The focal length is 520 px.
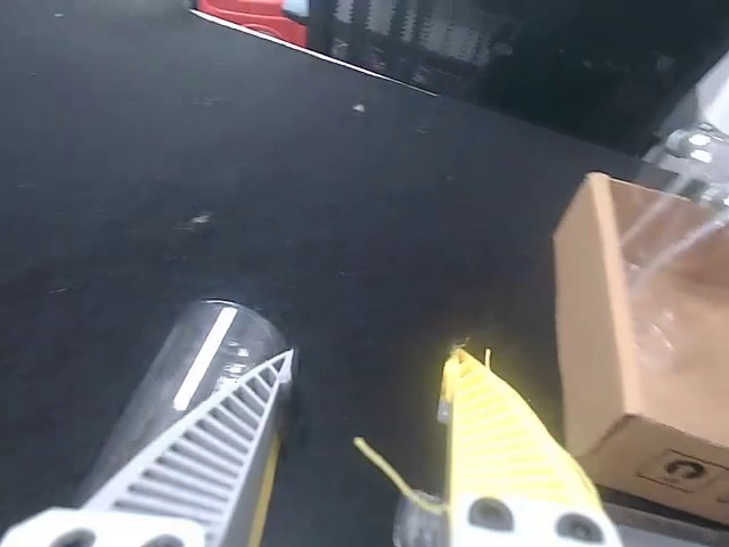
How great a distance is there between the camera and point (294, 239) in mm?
266

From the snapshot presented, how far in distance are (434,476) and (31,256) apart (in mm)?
196

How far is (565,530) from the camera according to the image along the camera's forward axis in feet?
0.246

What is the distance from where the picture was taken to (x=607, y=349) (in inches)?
7.95

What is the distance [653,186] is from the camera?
0.268 meters

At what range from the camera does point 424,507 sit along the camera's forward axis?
0.182 meters

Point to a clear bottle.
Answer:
[211, 342]

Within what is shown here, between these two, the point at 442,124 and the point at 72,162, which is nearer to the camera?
the point at 72,162

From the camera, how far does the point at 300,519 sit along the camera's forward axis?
0.596 feet

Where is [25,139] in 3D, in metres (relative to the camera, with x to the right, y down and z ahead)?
(-0.176, -0.068, 0.280)

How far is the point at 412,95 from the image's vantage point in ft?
1.247

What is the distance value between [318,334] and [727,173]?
192 millimetres

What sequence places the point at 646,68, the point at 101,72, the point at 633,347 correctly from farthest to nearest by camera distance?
the point at 646,68
the point at 101,72
the point at 633,347

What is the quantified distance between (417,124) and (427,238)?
11.0cm

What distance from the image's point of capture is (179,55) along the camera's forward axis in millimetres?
363

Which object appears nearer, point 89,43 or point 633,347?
point 633,347

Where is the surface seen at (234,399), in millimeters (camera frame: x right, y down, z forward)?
(-24, 27, 106)

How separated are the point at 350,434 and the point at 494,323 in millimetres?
93
